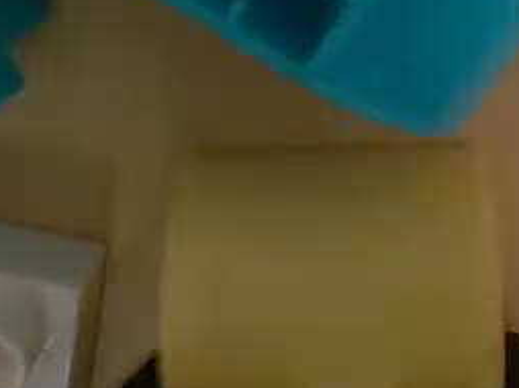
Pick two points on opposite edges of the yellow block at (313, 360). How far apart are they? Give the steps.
Actual span: about 3.1 cm
Endpoints: (158, 360), (503, 360)
Apparent span = 503 - 158 = 345 px
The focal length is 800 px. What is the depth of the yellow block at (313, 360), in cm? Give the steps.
Depth = focal length * actual span / apparent span = 800 * 3.1 / 345 = 7.2 cm
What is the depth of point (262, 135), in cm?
8.6
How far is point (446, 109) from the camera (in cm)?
6.0
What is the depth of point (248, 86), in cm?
8.5
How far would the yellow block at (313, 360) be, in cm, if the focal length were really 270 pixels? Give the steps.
Depth = focal length * actual span / apparent span = 270 * 3.1 / 345 = 2.4 cm
